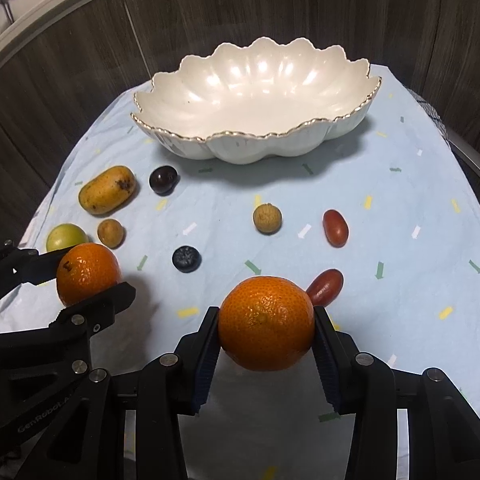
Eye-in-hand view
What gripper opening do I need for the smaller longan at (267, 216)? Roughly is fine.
Around 0.02 m.
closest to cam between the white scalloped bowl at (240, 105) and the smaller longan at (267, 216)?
The smaller longan.
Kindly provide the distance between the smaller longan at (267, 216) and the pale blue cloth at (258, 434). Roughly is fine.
Around 0.15 m.
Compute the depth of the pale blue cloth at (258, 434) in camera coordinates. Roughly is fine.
Around 0.12 m.
